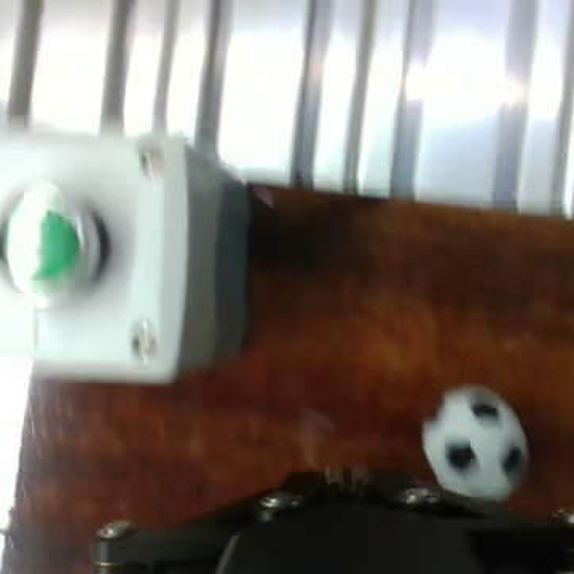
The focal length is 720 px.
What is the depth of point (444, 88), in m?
0.282
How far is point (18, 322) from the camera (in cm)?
21.5
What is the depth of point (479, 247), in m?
0.275
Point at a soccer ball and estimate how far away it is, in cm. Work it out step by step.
Pixel: (474, 437)
Opposite edges: (424, 444), (525, 444)
Apparent size = 525 - 424 = 101 px
Physical size ≈ 3.6 cm
Depth = focal length · physical size / apparent size = 720 · 3.6 / 101 = 25.7 cm
